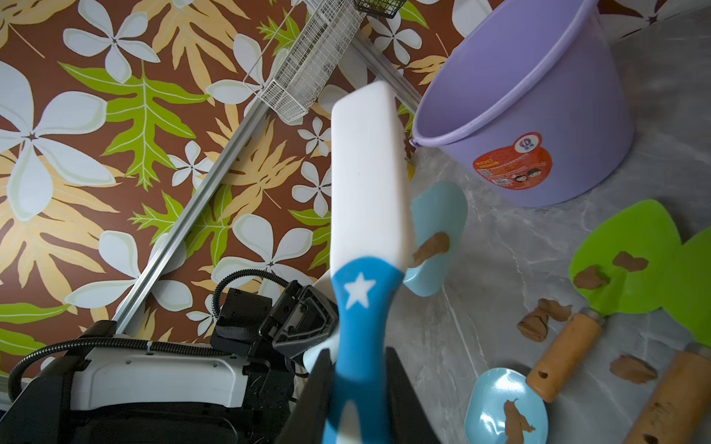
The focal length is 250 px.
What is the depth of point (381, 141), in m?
0.11
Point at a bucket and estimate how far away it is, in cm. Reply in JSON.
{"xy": [522, 110], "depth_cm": 22.6}
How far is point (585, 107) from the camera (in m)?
0.23
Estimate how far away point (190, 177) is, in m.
0.57
